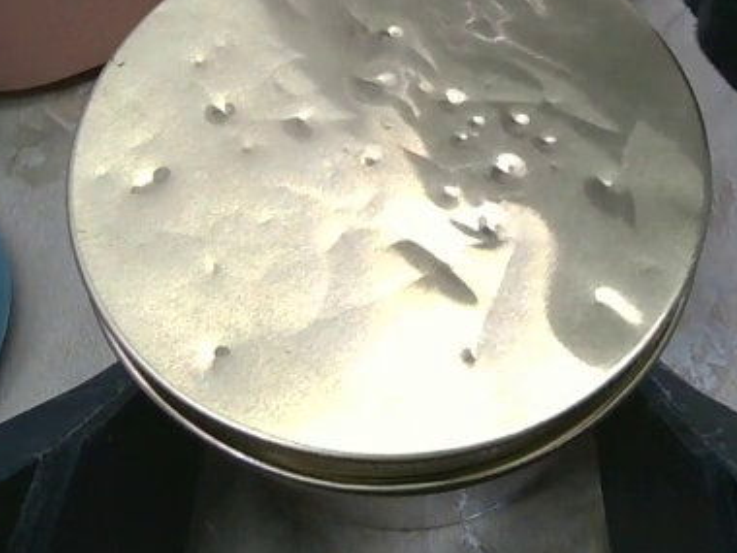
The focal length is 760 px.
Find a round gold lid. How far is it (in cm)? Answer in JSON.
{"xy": [388, 196], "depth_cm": 9.2}
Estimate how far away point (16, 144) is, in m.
0.171
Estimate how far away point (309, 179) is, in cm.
9.3
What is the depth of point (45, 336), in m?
0.152
